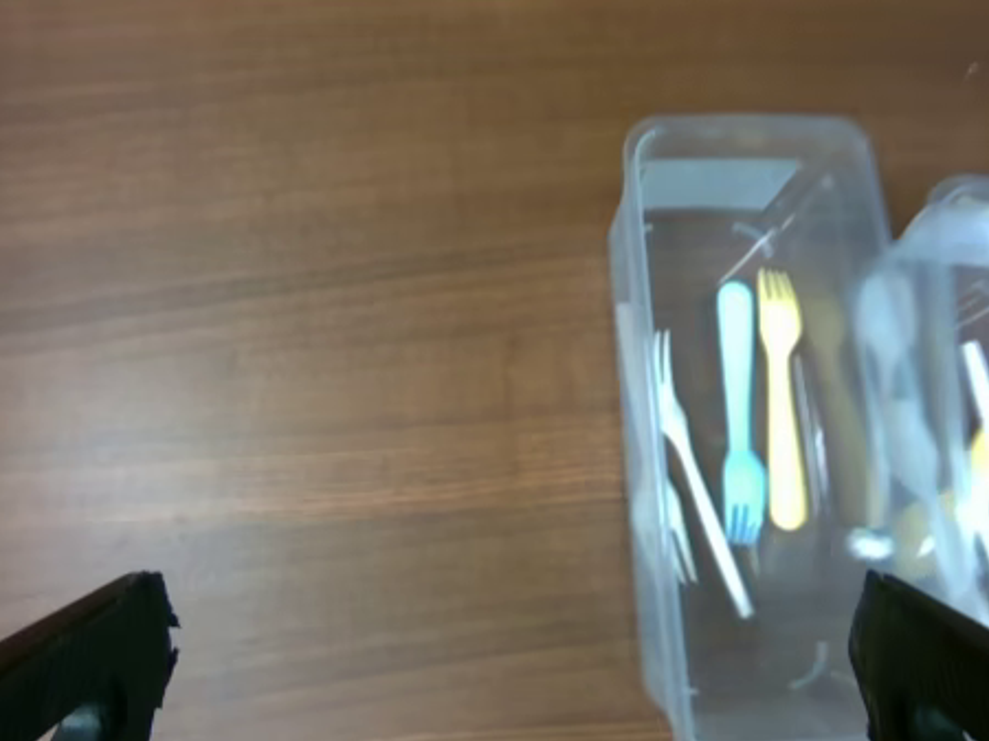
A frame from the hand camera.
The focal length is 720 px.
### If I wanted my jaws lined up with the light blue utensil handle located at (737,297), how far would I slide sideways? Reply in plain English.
Relative to the jaws, the side-to-side position of the light blue utensil handle located at (737,297) is 14.1 cm right.

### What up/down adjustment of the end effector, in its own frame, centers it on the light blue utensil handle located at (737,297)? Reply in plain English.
The up/down move of the end effector in its own frame that lines it up with the light blue utensil handle located at (737,297) is 9.3 cm down.

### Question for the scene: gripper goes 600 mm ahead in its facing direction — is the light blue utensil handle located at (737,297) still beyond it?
No.

